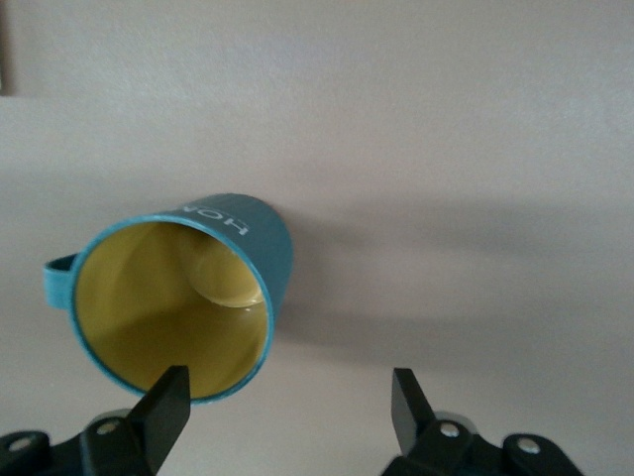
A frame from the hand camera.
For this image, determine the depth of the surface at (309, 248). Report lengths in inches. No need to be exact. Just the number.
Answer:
9
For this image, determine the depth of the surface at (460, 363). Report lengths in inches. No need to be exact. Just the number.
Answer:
10
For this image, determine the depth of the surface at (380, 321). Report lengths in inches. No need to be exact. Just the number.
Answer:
10
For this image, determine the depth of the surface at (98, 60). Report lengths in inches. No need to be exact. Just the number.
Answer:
9
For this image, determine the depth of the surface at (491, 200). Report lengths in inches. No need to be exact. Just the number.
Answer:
9
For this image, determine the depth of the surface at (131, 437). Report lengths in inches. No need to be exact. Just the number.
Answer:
4
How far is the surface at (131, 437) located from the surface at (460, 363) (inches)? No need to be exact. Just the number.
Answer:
8
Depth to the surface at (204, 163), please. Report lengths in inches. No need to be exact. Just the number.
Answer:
9
